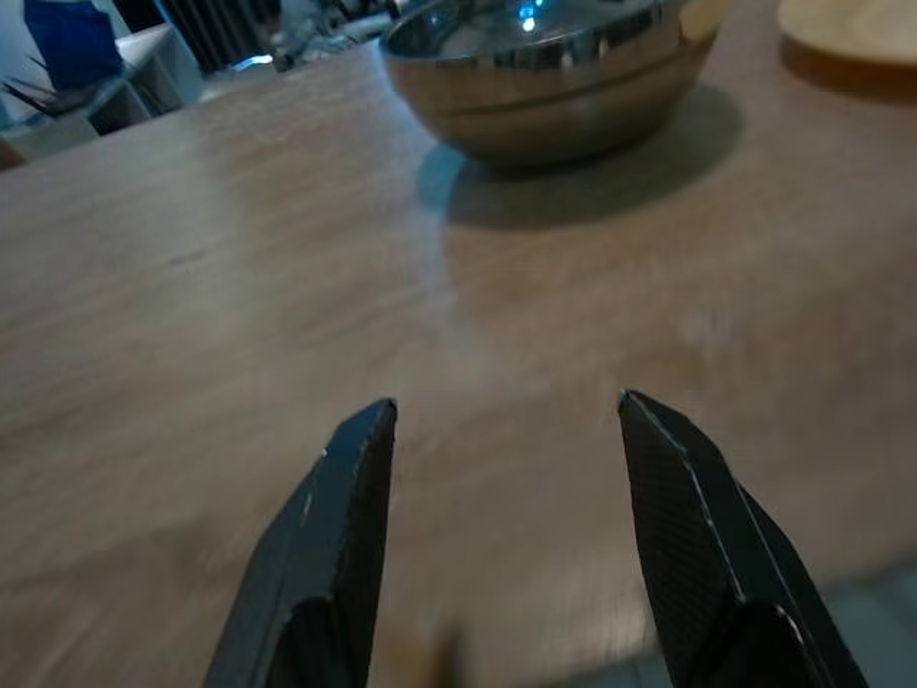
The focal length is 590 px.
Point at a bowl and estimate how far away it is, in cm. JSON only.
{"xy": [517, 82], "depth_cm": 23.1}
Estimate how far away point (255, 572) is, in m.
0.071
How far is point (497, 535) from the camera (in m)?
0.153
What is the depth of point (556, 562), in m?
0.144
